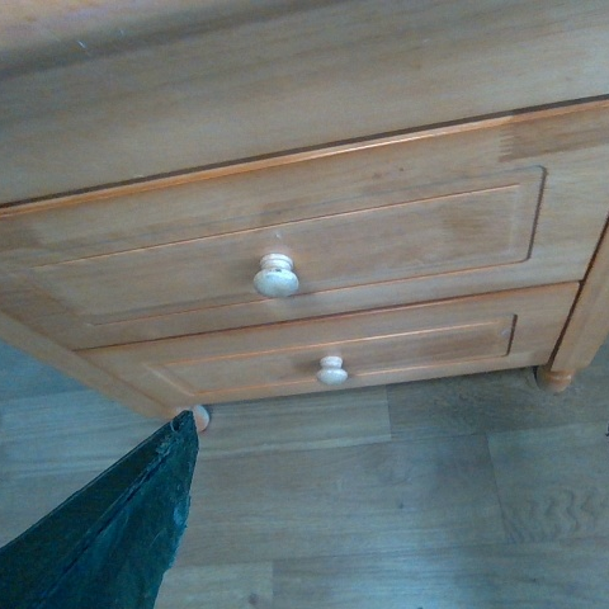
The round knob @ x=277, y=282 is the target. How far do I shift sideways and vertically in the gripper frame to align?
Go 49 mm left and 54 mm down.
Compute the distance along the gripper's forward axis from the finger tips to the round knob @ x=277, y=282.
169 mm forward.
